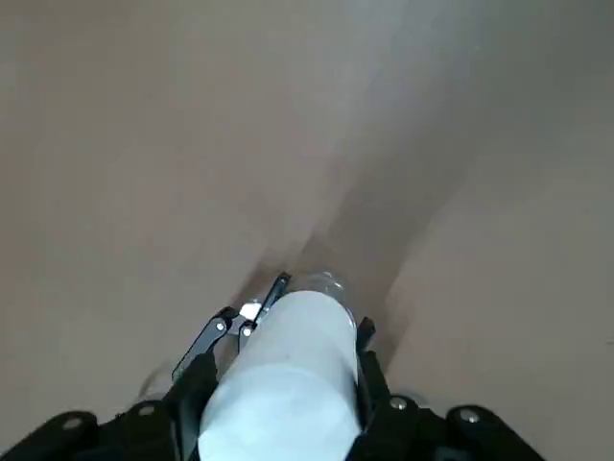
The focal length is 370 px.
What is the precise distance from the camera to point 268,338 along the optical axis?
0.141 m

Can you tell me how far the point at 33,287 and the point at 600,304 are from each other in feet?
1.554

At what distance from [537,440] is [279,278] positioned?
24.8 centimetres

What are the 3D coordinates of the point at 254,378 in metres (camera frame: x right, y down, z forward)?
(-0.017, 0.047, 0.119)

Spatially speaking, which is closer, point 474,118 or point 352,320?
point 352,320

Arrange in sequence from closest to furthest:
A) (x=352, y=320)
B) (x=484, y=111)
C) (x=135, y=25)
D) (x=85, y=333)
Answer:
(x=352, y=320)
(x=484, y=111)
(x=135, y=25)
(x=85, y=333)

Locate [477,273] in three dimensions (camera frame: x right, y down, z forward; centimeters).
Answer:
(13.1, 3.2, 28.8)

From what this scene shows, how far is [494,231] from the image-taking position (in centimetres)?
28.3

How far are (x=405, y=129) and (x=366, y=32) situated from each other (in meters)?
0.079

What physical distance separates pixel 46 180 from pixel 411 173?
1.012 ft

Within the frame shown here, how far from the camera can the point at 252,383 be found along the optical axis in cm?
11.8

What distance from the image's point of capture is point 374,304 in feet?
0.983

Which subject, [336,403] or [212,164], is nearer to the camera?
[336,403]

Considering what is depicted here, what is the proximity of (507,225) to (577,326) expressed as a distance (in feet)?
0.312

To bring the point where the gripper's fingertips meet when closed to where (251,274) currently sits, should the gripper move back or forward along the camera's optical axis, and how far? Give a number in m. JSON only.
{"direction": "forward", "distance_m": 0.152}

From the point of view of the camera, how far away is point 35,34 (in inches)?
12.10

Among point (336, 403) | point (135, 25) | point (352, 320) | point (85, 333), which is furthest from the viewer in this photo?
point (85, 333)

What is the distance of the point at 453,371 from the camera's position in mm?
298

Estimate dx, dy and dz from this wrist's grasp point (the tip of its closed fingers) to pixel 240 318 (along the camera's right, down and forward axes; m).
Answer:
(-0.037, 0.004, 0.095)

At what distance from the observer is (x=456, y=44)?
0.272 m

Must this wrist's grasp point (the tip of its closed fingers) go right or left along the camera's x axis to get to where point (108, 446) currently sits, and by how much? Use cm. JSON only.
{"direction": "left", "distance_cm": 4.4}

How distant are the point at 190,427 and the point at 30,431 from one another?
349 mm

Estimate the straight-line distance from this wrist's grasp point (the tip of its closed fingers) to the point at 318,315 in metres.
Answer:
0.024

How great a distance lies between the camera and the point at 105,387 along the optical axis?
0.335 metres

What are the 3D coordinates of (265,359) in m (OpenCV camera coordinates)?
(-0.015, 0.043, 0.125)

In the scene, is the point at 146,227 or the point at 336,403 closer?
the point at 336,403

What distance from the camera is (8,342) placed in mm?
342
